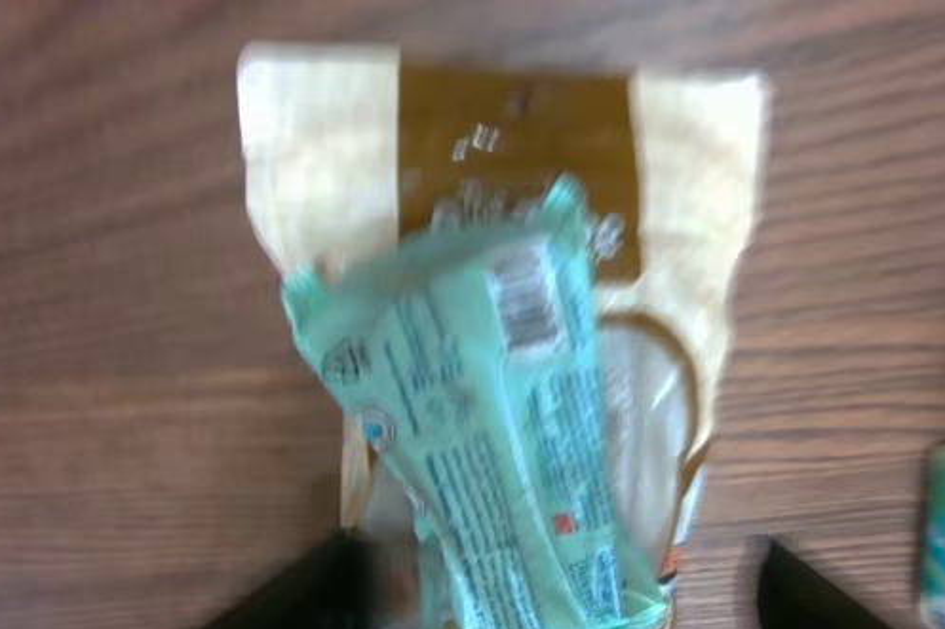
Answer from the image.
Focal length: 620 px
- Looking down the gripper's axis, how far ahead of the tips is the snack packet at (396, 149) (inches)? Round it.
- about 4in
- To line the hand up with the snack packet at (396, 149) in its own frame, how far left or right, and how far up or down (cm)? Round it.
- left: 5cm, then up: 4cm
